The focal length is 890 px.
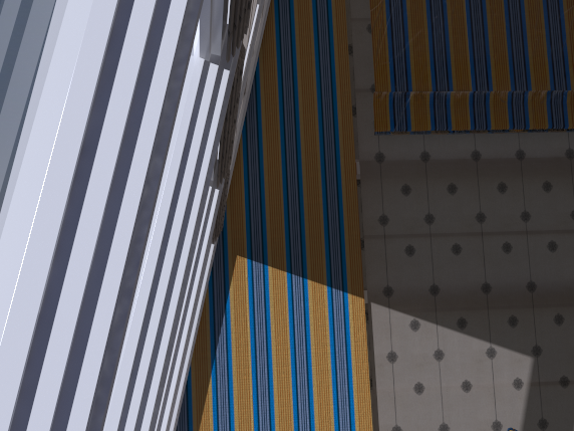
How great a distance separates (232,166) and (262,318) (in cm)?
100

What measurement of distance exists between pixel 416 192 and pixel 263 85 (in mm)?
1240

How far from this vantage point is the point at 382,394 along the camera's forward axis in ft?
18.5

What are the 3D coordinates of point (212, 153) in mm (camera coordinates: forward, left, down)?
(2752, 230, -189)

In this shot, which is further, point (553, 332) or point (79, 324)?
point (553, 332)

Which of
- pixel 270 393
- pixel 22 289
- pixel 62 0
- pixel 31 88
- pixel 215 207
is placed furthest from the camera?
pixel 31 88

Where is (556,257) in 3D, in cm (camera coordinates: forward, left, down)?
(596, -180, 28)

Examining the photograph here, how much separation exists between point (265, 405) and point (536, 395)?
1.78 metres

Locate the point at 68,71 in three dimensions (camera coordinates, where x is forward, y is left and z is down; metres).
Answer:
(3.51, 0.85, -0.55)

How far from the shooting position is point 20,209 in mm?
3361

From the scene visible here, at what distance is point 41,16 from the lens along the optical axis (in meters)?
22.2

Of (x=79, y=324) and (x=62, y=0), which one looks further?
(x=62, y=0)

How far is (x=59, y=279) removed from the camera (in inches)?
43.0

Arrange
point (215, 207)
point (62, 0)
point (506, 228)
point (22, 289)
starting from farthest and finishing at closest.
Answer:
point (506, 228), point (215, 207), point (62, 0), point (22, 289)

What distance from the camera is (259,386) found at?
5.55 meters

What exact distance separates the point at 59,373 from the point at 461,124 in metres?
5.22

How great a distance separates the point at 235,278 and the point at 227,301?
6.2 inches

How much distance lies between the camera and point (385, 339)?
5729 millimetres

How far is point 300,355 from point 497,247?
1.51 m

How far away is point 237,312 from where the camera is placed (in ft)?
18.5

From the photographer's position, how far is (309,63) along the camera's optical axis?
605 cm

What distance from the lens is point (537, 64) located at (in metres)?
6.07

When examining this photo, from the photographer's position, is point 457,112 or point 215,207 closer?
point 215,207
